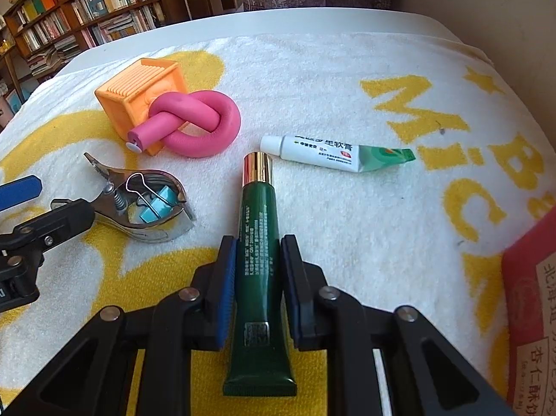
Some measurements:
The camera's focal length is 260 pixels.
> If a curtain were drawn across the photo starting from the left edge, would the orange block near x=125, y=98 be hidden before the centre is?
Yes.
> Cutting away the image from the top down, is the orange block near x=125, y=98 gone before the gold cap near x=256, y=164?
Yes.
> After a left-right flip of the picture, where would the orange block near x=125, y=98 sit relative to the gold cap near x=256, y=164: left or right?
Right.
